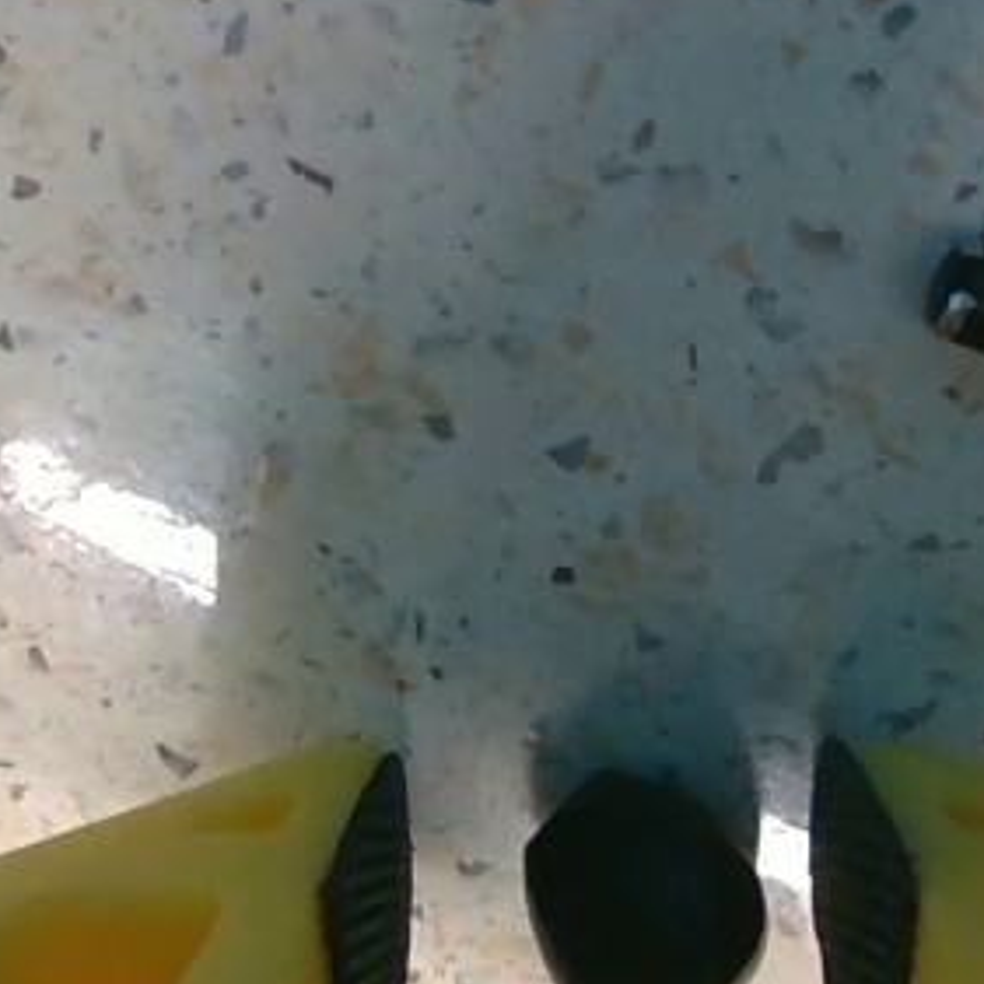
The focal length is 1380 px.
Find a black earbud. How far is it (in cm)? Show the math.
Pixel: (642, 898)
Endpoints: (540, 947), (752, 964)
Size in pixels = sqrt((752 - 540)^2 + (964 - 947)^2) = 213 px
Physical size ≈ 1.4 cm
Depth = focal length * physical size / size in pixels = 1380 * 1.4 / 213 = 9.1 cm
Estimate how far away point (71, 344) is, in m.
0.089
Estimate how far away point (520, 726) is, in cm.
9.4
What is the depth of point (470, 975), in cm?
10.0
